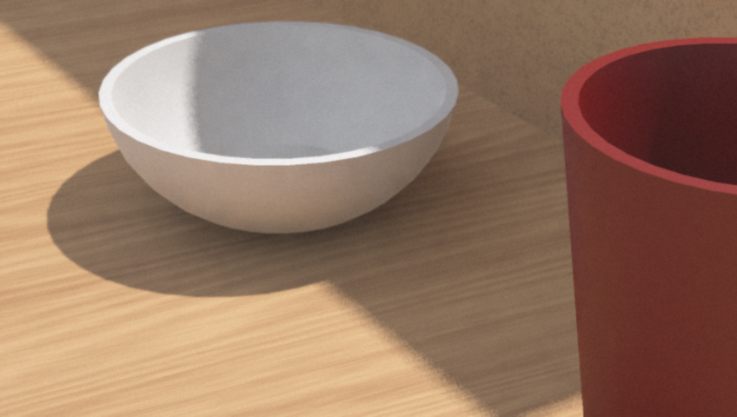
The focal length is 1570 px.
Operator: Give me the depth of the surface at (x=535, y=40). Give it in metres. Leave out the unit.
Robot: 0.438
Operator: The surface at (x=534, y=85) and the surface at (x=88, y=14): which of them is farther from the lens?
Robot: surface at (x=88, y=14)
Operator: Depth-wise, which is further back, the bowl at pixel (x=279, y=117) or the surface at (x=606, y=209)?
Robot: bowl at pixel (x=279, y=117)
